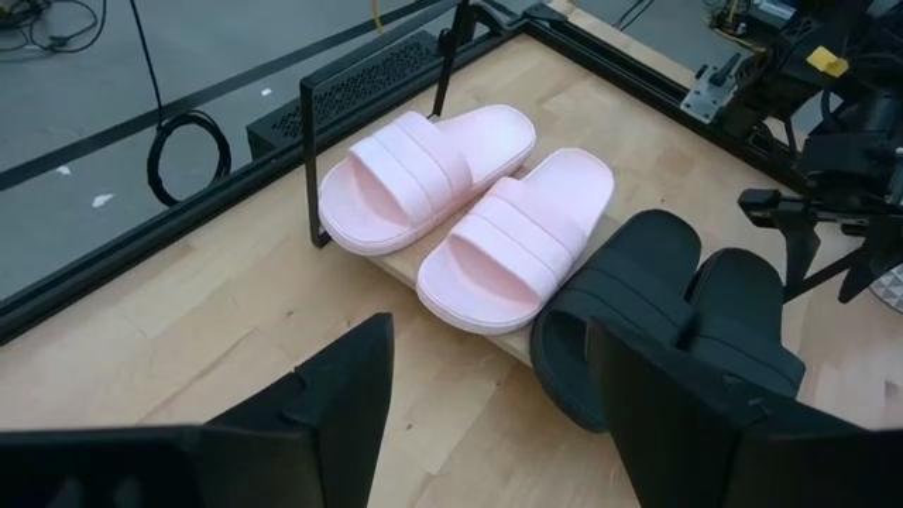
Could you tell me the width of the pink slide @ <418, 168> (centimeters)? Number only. 9.4
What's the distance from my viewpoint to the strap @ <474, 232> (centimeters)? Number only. 37.3
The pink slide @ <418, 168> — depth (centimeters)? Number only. 38.2
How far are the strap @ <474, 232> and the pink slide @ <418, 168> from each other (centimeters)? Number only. 7.2
